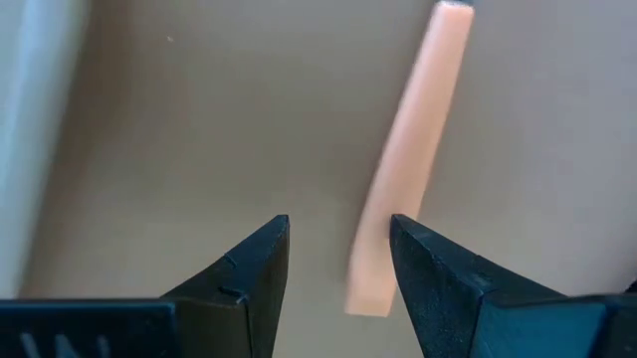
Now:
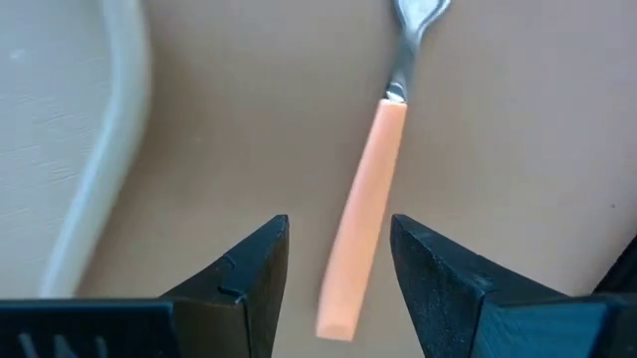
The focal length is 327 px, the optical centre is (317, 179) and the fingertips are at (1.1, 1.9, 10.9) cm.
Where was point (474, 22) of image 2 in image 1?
out of view
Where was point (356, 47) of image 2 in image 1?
out of view
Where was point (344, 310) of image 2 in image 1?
[377, 284]
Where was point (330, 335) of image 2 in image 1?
[362, 311]
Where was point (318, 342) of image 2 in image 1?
[348, 318]
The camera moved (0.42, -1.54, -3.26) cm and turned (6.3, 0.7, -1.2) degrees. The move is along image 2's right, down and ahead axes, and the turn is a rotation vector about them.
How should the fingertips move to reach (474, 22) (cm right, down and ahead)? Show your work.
Same point in image 1: out of view, so can't triangulate
Depth ≈ 12.7 cm
Right of the camera = (x - centre x) · depth / focal length = (474 - 317) · 12.7 / 327 = 6.1 cm
Down from the camera = (y - centre y) · depth / focal length = (22 - 179) · 12.7 / 327 = -6.1 cm
Offset = (right, down, depth) - fingertips = (6.1, -6.1, 12.7) - (1.1, 1.9, 10.9) = (5.0, -8.0, 1.8) cm
Between the fingers? no
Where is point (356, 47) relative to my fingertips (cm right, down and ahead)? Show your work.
Same point in image 1: out of view, so can't triangulate
Depth ≈ 12.9 cm
Right of the camera = (x - centre x) · depth / focal length = (356 - 317) · 12.9 / 327 = 1.5 cm
Down from the camera = (y - centre y) · depth / focal length = (47 - 179) · 12.9 / 327 = -5.2 cm
Offset = (right, down, depth) - fingertips = (1.5, -5.2, 12.9) - (1.1, 1.9, 10.9) = (0.4, -7.1, 2.0) cm
Between the fingers? no
